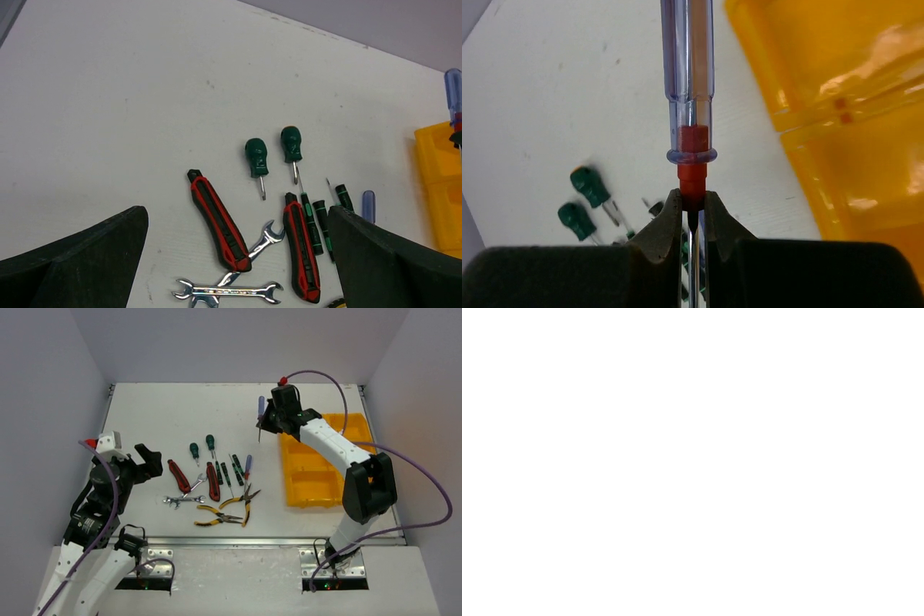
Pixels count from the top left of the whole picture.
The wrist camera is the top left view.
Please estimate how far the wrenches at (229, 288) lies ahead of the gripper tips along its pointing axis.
For the fingertips to be even with the wrenches at (229, 288), the arm must advance 5.3 cm.
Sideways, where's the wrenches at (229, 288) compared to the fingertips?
The left/right displacement of the wrenches at (229, 288) relative to the tool tip is 1.9 cm to the left.
